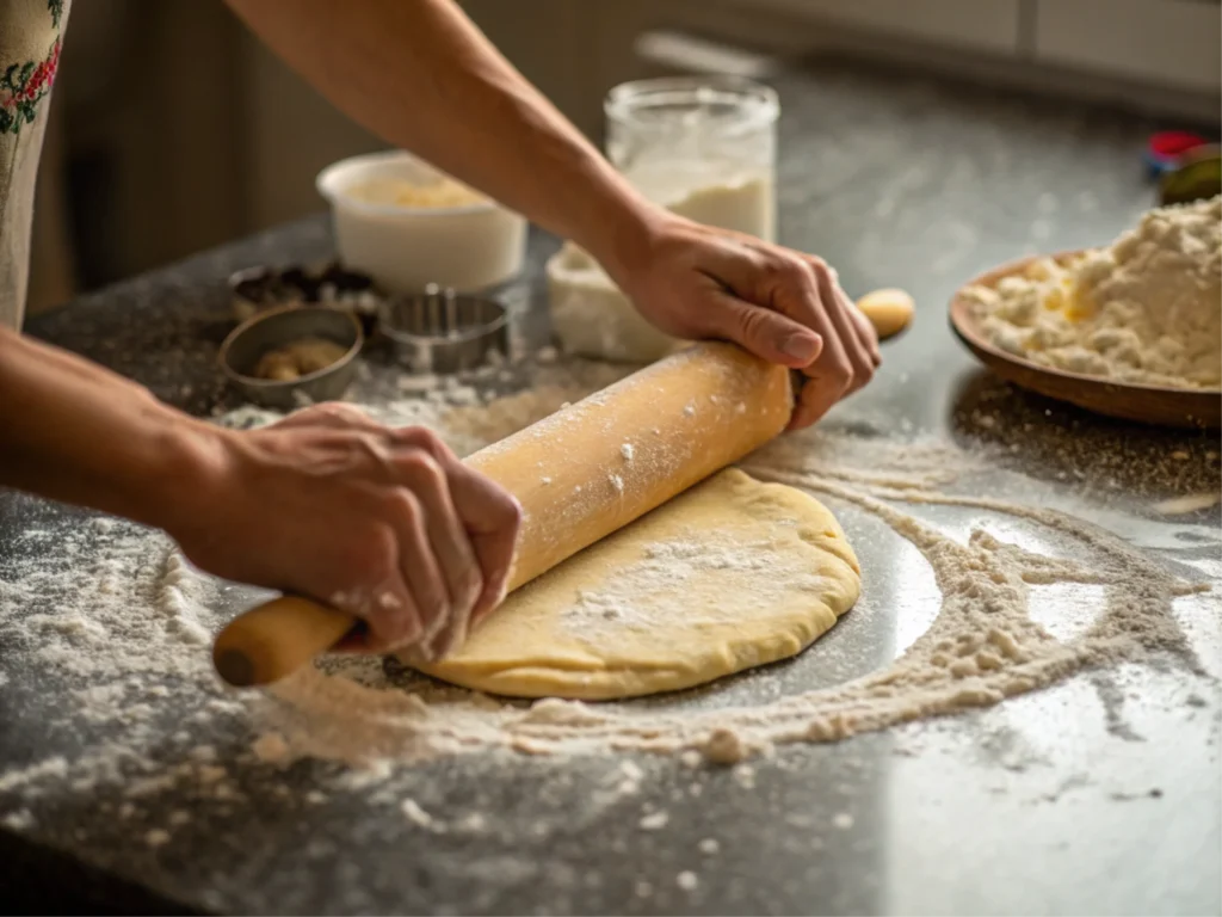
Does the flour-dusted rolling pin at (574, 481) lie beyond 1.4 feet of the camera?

yes

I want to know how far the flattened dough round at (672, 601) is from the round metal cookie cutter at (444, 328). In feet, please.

1.2

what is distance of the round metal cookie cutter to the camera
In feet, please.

4.5

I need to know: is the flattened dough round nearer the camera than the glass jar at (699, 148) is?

yes

